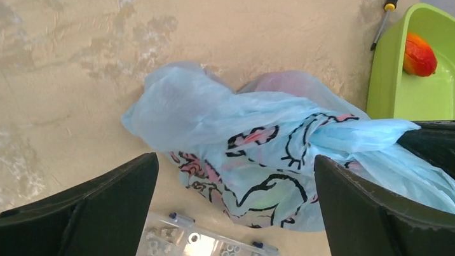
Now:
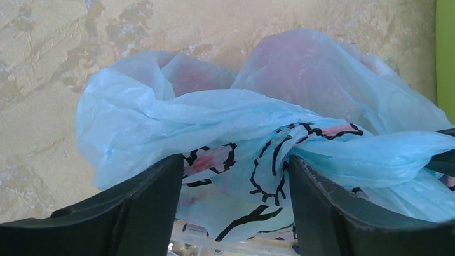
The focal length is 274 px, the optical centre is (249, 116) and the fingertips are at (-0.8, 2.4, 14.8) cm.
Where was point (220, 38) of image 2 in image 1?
[226, 64]
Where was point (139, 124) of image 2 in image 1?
[227, 105]
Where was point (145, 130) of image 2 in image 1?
[231, 109]
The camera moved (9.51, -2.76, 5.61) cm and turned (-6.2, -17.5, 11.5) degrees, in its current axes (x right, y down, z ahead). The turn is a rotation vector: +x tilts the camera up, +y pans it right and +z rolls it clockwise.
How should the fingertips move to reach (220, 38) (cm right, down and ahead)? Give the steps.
In image 1: (226, 64)
Lens distortion: small
Without the rotation = (226, 64) rotated by (6.2, 17.5, -11.5) degrees = (297, 29)
Shift in x = 297 - 220 = 77 px
Pixels from centre = 297 - 249 = 48 px
Depth = (focal length * move right - pixels from centre * move ahead) / shift = (274 * 9.51 - 48 * 5.61) / 77 = (2605.74 - 269.28) / 77 = 2336.46 / 77 = 30.3 cm
Right of the camera = (x - centre x) * depth / focal length = (220 - 249) * 30.3 / 274 = -3.2 cm
Down from the camera = (y - centre y) * depth / focal length = (38 - 116) * 30.3 / 274 = -8.6 cm
From the fingertips = (right, down, depth) - fingertips = (-3.2, -8.6, 30.3) - (-0.8, 2.4, 14.8) = (-2.4, -11.0, 15.5) cm
Between the fingers? no
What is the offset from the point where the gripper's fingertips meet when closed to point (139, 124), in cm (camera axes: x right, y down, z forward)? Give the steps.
In image 1: (227, 105)
Lens distortion: small
Without the rotation = (227, 105) rotated by (6.2, 17.5, -11.5) degrees = (307, 71)
Shift in x = 307 - 139 = 168 px
Pixels from centre = 307 - 249 = 58 px
Depth = (focal length * move right - pixels from centre * move ahead) / shift = (274 * 9.51 - 58 * 5.61) / 168 = (2605.74 - 325.38) / 168 = 2280.36 / 168 = 13.6 cm
Right of the camera = (x - centre x) * depth / focal length = (139 - 249) * 13.6 / 274 = -5.5 cm
Down from the camera = (y - centre y) * depth / focal length = (124 - 116) * 13.6 / 274 = 0.4 cm
From the fingertips = (right, down, depth) - fingertips = (-5.5, 0.4, 13.6) - (-0.8, 2.4, 14.8) = (-4.7, -2.0, -1.2) cm
Between the fingers? no
